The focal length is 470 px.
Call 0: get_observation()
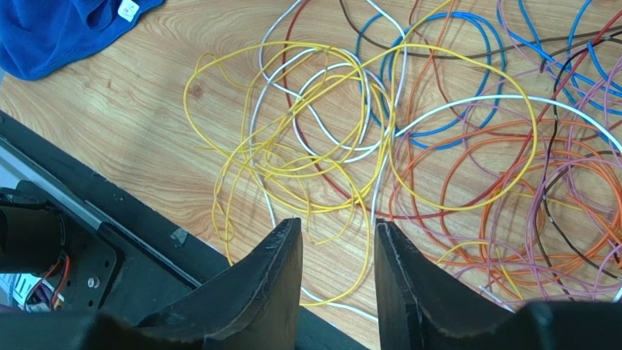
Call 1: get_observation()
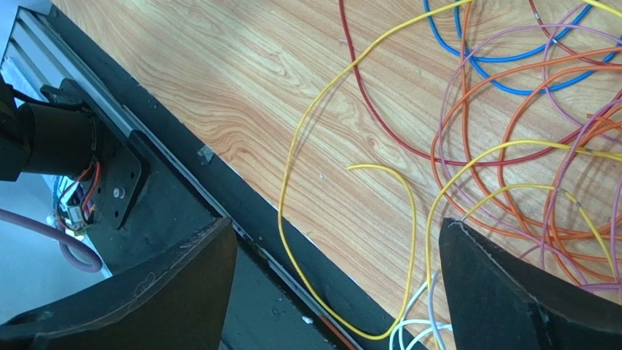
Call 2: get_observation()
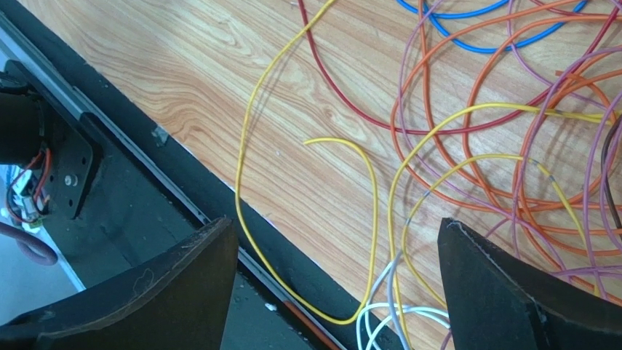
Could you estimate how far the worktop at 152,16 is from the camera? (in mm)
Maybe 357 mm.
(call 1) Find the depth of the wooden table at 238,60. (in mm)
The depth is 359 mm.
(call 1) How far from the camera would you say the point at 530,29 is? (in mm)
It's roughly 221 mm from the lens.
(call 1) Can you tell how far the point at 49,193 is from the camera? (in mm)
540 mm or so.
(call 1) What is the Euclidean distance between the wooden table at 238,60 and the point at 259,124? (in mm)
I'd say 58 mm.
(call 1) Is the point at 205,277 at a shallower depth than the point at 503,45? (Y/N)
Y
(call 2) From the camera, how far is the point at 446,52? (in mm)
The camera is 213 mm from the point at 446,52.
